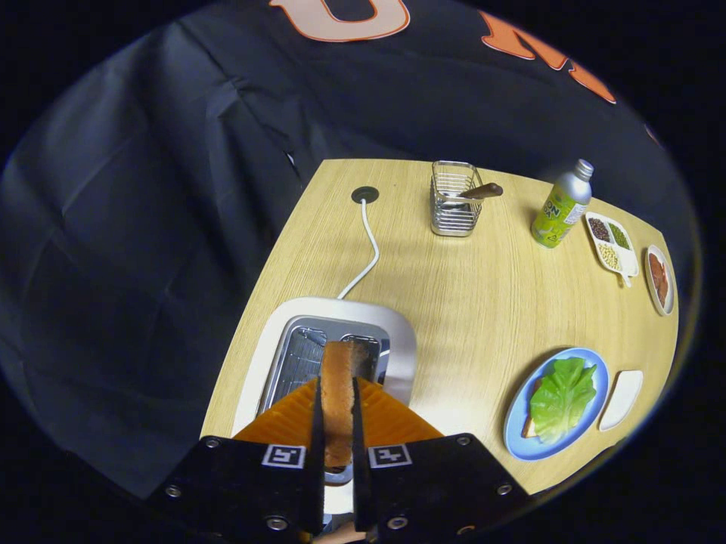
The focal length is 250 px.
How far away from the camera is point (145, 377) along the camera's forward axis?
1.421 ft

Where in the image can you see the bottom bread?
(531, 429)

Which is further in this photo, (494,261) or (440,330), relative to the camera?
(494,261)

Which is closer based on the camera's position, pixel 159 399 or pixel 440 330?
pixel 440 330

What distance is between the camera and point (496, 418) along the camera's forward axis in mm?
240

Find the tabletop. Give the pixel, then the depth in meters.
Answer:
[491,302], 0.333 meters

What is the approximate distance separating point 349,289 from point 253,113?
2.255 ft

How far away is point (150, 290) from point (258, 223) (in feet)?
1.508

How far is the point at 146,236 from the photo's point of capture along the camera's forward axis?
0.452 metres

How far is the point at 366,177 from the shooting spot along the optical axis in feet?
1.744

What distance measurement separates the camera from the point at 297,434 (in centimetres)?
7.6

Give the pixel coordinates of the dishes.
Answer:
[612,245]

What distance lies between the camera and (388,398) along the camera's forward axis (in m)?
0.112

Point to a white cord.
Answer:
[376, 256]

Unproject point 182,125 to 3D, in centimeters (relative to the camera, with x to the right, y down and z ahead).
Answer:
(-47.6, -48.1, 42.2)

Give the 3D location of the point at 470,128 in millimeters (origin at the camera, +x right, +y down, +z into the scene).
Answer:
(282, -414, 479)

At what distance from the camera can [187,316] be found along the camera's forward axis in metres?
0.601

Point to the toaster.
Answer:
(400,340)

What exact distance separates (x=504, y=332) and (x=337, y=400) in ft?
0.970

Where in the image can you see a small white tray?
[621, 399]

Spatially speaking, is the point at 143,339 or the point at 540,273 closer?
the point at 540,273

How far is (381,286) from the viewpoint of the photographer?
0.379m

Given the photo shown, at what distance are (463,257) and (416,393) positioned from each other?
0.248 metres
